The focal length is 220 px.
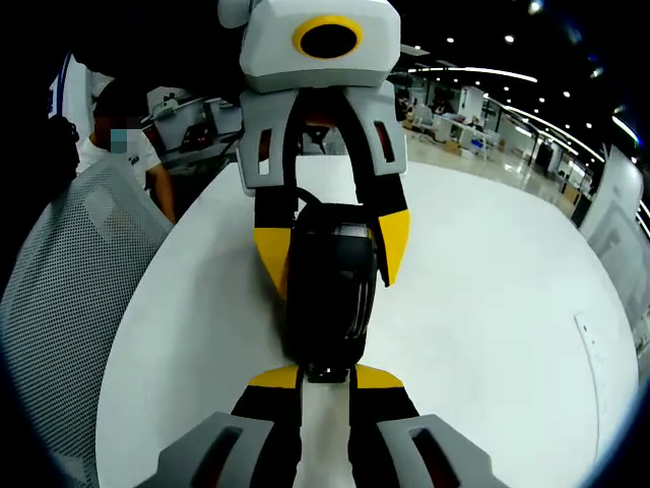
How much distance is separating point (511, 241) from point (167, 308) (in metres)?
0.42

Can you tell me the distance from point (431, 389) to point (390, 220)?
0.12 meters

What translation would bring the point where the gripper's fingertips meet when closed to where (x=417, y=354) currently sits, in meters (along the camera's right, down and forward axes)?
(0.060, 0.006, 0.008)

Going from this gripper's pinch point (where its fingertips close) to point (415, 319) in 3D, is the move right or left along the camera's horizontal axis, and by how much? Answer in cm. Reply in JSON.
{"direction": "right", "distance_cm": 6.5}

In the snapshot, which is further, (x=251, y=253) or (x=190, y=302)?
(x=251, y=253)

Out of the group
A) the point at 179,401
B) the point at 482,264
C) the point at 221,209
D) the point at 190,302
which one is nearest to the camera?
the point at 179,401

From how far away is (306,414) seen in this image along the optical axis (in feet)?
0.35

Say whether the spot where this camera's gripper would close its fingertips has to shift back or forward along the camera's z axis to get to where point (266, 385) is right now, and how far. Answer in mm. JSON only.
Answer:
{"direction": "back", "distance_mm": 49}

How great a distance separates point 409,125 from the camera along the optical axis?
3.34 m

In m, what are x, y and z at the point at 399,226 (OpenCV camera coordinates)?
(0.041, -0.018, 0.116)

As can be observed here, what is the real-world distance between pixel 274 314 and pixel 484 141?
4367 millimetres

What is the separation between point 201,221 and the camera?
0.23m

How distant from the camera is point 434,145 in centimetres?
287.0

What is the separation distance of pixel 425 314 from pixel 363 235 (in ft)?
0.32

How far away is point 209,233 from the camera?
21.8cm

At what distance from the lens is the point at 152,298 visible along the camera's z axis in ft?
0.51

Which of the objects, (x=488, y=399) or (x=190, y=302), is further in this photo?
(x=190, y=302)

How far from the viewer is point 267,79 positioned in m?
0.07

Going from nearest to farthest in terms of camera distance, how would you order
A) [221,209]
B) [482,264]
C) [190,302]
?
1. [190,302]
2. [482,264]
3. [221,209]

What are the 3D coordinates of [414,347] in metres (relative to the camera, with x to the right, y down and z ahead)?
(0.063, 0.064, 0.137)

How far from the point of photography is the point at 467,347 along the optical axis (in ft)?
0.44

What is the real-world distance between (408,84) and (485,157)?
240.7 cm

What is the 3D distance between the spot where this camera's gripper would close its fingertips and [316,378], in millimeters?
18

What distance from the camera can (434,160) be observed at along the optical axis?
2.37m

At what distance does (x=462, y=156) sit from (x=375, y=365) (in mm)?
3828

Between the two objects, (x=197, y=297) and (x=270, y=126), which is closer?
(x=270, y=126)

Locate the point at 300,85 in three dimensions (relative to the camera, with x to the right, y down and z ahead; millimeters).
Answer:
(-14, -90, 86)
